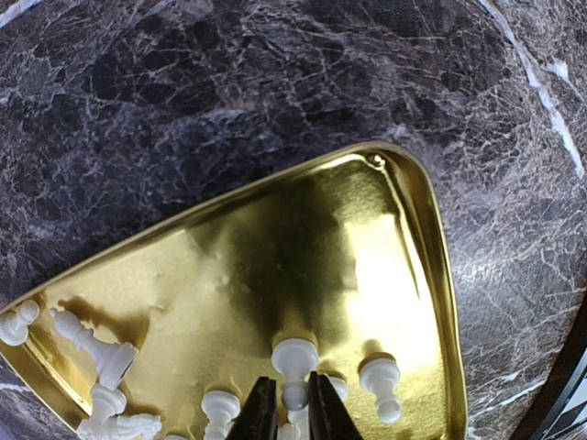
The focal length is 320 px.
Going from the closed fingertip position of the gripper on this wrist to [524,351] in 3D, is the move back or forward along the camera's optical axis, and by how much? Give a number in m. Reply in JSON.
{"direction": "forward", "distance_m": 0.018}

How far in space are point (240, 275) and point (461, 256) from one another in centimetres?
7.1

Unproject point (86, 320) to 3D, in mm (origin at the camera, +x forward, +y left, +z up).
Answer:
(99, 75, -38)

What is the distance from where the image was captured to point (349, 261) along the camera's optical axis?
9.0 centimetres

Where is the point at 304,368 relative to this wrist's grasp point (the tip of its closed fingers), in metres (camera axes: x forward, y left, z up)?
(0.001, -0.004, 0.007)

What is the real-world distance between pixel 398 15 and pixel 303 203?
0.06 m

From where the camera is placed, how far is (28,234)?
0.292ft

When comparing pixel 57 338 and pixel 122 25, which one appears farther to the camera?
pixel 57 338

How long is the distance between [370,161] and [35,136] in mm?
105

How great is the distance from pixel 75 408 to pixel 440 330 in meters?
0.17

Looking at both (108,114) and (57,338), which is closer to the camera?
(108,114)

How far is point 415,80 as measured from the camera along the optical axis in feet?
0.24

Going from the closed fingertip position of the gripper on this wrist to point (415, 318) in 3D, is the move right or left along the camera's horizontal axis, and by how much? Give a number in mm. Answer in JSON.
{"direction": "right", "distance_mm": 42}

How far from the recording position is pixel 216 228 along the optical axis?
87mm

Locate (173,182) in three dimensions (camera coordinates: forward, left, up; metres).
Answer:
(0.084, 0.031, 0.011)

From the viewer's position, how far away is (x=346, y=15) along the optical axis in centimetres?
6.9

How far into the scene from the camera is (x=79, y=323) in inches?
3.68

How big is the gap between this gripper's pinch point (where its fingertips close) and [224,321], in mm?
31

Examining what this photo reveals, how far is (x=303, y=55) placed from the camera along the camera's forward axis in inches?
2.86

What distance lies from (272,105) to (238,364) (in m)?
0.09

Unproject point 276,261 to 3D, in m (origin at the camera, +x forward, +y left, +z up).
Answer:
(0.090, 0.003, -0.012)

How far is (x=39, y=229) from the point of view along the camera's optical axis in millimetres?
88

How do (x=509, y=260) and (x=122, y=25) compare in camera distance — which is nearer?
(x=122, y=25)

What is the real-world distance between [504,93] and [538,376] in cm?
15.1

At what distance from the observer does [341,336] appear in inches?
3.94
